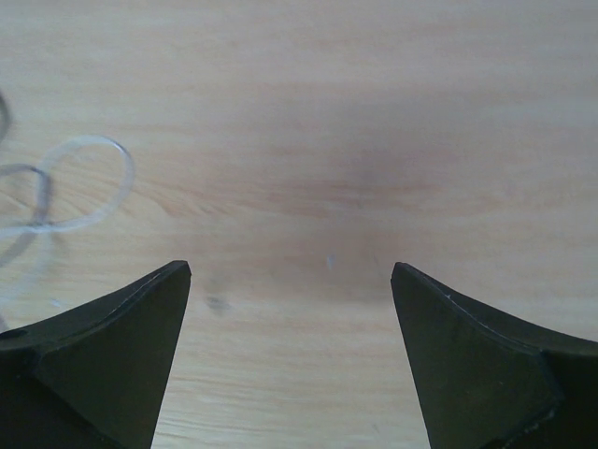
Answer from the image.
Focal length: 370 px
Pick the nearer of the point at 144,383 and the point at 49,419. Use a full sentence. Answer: Between the point at 144,383 and the point at 49,419, the one closer to the camera is the point at 49,419.
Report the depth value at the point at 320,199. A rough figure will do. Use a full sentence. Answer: Along the camera's viewing axis, the point at 320,199 is 237 mm out.
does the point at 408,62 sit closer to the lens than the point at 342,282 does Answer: no
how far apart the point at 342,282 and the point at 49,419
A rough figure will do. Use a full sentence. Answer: The Euclidean distance from the point at 342,282 to the point at 49,419 measures 172 mm.
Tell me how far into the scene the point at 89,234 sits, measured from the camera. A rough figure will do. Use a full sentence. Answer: The camera sees the point at 89,234 at a depth of 237 mm.
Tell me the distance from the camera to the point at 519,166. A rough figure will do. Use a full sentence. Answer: From where the picture was taken, the point at 519,166 is about 237 mm away.
